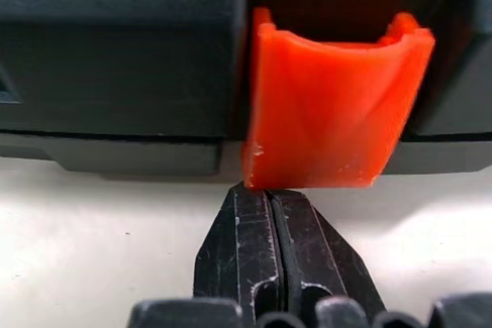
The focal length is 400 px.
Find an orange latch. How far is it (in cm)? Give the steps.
Location: (332, 101)
Opposite edges: (251, 98), (412, 103)
Size in pixels = √((412 - 251)² + (103 - 98)²) = 161 px
True size ≈ 2.6 cm
Depth = focal length · true size / size in pixels = 400 · 2.6 / 161 = 6.5 cm
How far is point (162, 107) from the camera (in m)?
0.068
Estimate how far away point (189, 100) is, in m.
0.067
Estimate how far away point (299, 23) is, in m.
0.061
